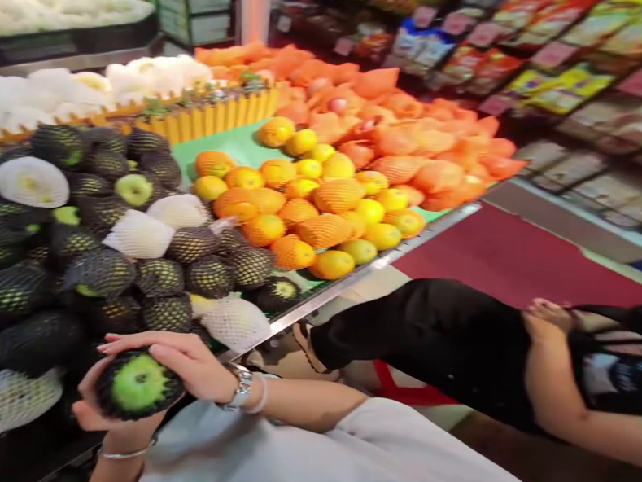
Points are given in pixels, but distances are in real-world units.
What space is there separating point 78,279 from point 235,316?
0.25 meters

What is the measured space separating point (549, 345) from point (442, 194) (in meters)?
0.56

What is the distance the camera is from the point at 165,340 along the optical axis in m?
0.20

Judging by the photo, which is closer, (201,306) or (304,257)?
(201,306)

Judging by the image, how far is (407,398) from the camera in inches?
49.89

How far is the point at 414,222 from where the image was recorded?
2.272 feet

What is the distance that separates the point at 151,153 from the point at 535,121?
2.80 meters

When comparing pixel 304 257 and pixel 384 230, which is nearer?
pixel 304 257

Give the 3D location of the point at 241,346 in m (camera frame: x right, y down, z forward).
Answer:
(-0.124, 0.229, 0.383)

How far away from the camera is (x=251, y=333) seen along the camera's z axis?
0.39 m

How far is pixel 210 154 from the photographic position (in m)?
0.56

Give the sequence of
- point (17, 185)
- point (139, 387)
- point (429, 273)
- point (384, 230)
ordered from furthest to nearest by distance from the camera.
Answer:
1. point (429, 273)
2. point (384, 230)
3. point (17, 185)
4. point (139, 387)

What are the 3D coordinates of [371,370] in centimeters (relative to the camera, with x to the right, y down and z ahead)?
(24.4, 86.8, 136.4)

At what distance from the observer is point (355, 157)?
0.83m

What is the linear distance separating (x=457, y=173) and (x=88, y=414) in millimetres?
929

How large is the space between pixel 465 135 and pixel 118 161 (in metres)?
0.91

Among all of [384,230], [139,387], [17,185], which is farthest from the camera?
[384,230]

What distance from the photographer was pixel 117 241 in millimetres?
319

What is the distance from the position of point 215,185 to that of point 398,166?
474 mm

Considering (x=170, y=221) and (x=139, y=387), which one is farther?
(x=170, y=221)

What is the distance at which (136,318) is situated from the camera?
289 millimetres

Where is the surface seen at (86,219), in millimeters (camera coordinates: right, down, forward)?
(-376, -53, 333)

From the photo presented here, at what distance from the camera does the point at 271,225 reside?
541mm
